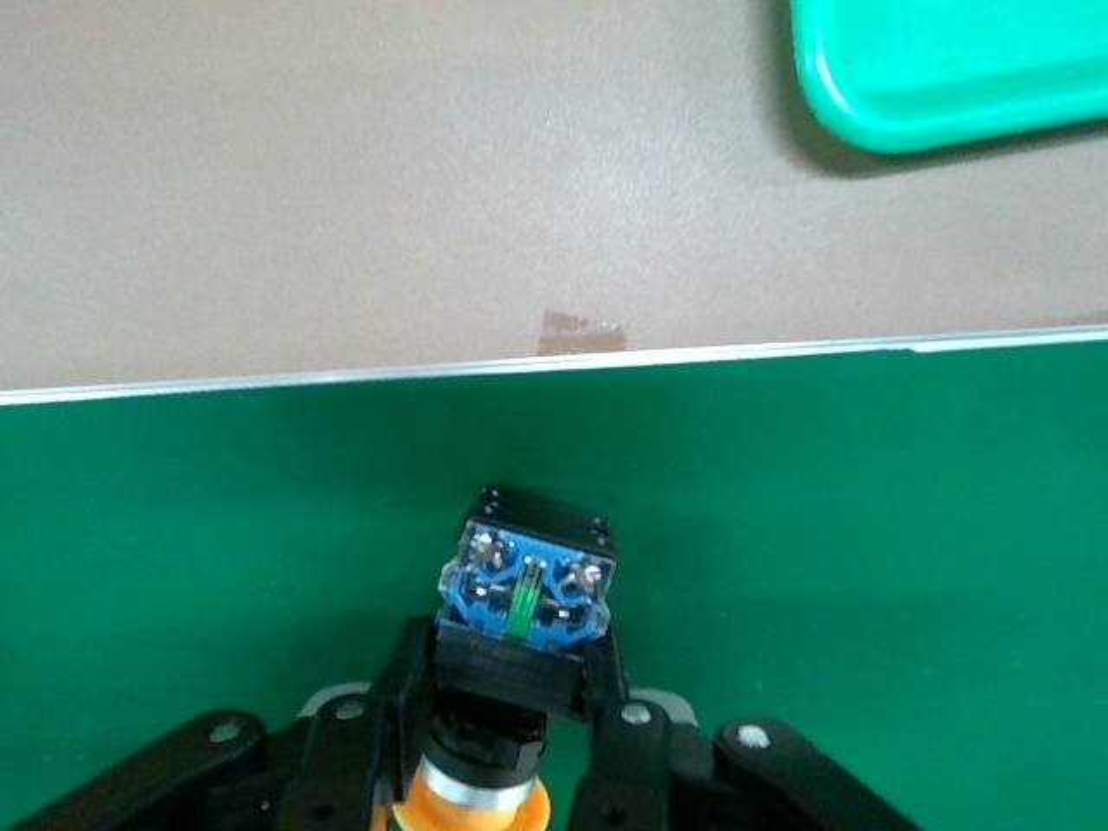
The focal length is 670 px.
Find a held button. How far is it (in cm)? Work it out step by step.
Pixel: (521, 598)
Edges: (456, 552), (607, 591)
Span in pixels = √((607 - 456)² + (591 - 552)²) = 156 px
Real span ≈ 3.4 cm
Depth = focal length · real span / span in pixels = 670 · 3.4 / 156 = 14.6 cm
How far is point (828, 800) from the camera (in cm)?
9.3
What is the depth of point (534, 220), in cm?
22.5
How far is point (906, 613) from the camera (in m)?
0.171
